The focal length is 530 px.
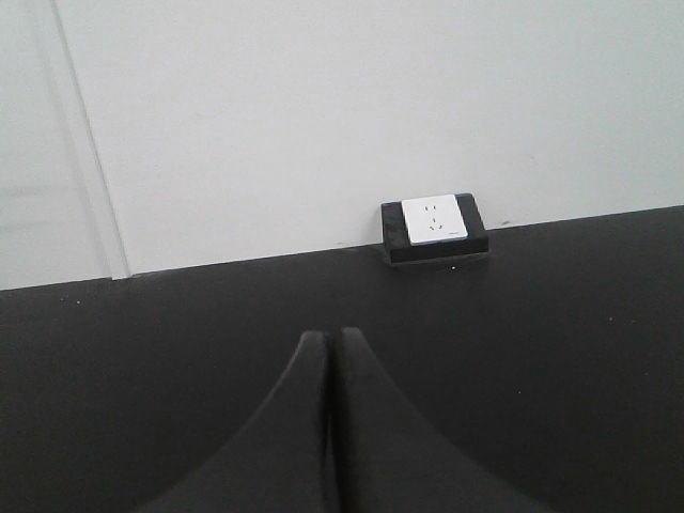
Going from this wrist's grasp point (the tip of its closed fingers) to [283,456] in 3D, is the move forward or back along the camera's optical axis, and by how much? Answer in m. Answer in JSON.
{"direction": "back", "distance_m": 0.051}

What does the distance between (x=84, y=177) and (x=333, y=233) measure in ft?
1.298

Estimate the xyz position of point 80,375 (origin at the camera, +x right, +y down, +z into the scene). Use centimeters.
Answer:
(-28.2, 16.2, 59.9)

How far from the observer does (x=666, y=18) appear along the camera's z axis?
77.2 cm

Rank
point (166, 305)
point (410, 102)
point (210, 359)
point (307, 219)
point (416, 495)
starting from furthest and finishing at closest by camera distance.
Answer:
1. point (307, 219)
2. point (410, 102)
3. point (166, 305)
4. point (210, 359)
5. point (416, 495)

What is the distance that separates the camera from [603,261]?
0.715 m

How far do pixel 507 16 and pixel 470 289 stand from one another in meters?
0.397

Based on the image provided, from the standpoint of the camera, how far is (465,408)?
473 millimetres

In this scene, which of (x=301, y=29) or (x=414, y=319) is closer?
(x=414, y=319)

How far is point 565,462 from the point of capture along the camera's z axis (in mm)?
403

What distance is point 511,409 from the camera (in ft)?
1.523

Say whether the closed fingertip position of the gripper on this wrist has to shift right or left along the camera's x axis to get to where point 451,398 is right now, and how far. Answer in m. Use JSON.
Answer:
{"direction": "right", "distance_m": 0.112}

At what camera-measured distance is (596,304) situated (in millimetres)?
614

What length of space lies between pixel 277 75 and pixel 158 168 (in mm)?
233

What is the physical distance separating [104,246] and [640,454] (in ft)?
2.502

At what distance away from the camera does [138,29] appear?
2.449 ft

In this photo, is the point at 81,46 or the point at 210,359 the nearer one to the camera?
the point at 210,359

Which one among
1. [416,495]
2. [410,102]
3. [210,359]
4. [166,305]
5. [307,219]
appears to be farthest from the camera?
[307,219]

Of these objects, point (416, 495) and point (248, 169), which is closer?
point (416, 495)

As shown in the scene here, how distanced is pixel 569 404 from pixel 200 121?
61.2cm

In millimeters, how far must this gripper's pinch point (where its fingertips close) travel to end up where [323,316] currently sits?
549

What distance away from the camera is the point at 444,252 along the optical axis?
0.783 meters

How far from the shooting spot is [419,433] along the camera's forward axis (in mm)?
77

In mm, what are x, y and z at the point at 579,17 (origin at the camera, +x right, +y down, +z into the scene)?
(360, -309, 767)

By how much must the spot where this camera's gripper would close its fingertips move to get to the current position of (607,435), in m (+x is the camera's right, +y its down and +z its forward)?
(0.221, 0.132, 0.303)

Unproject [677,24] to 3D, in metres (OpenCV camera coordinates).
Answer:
(0.508, -0.305, 0.776)

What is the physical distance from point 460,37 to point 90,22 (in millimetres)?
523
